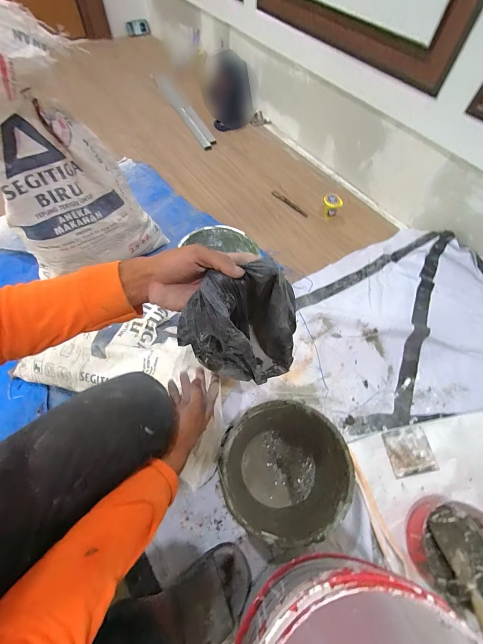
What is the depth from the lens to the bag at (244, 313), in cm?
44.8
